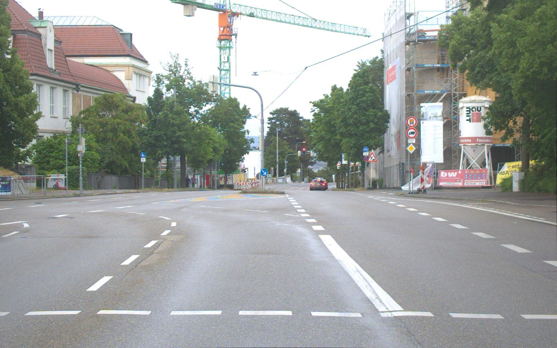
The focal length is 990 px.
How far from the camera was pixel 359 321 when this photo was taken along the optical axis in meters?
9.56

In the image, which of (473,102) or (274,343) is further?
(473,102)

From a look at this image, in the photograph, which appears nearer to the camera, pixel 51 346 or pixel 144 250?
pixel 51 346

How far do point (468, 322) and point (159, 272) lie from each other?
17.3ft

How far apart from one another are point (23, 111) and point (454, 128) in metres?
33.3

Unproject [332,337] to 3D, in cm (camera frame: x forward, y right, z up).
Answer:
(872, 49, -146)

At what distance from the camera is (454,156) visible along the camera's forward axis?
7641 cm

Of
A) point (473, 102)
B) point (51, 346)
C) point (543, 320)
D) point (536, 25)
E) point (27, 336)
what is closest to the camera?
point (51, 346)

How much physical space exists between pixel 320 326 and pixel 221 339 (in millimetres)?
1103

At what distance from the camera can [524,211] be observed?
30852mm

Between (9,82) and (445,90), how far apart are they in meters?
33.2

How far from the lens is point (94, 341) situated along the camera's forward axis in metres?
8.32

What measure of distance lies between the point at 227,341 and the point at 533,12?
35.8 metres

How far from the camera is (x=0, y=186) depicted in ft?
155

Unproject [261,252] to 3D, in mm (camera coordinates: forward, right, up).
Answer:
(16735, -253, -1373)

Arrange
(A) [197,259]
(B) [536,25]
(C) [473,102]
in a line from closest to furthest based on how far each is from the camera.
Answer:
(A) [197,259] → (B) [536,25] → (C) [473,102]

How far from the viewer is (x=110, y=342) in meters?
8.36

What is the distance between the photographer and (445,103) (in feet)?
235

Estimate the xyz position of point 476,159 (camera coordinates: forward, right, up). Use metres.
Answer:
(76.39, 15.36, 0.81)

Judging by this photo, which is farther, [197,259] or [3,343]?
[197,259]

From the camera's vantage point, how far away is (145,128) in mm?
77781

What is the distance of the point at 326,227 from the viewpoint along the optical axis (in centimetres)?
2319

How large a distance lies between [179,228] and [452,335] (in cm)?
1420
